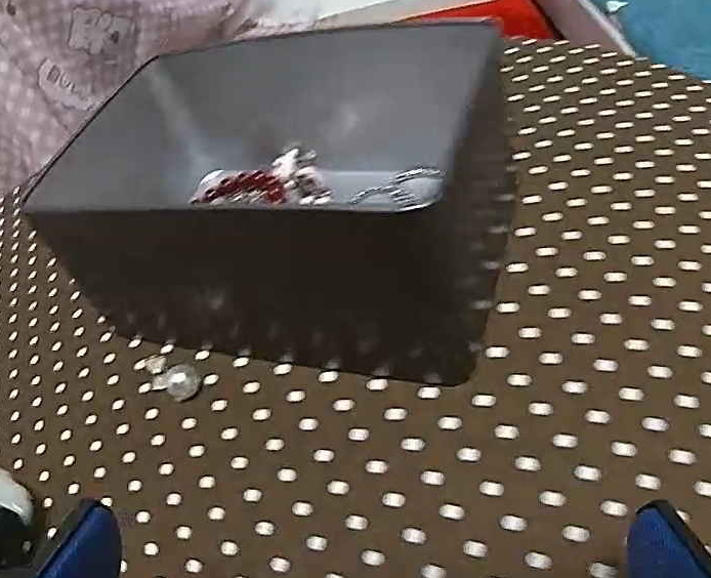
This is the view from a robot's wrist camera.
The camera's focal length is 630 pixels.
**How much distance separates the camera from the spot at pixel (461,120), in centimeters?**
roughly 14.8 centimeters

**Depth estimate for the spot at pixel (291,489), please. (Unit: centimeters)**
roughly 17.1 centimeters

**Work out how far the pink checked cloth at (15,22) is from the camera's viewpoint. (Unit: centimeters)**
roughly 67.8 centimeters

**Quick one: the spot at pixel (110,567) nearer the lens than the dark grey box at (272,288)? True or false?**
true

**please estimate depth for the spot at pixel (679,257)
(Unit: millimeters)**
roughly 188 millimeters

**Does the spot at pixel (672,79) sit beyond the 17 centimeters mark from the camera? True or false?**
true

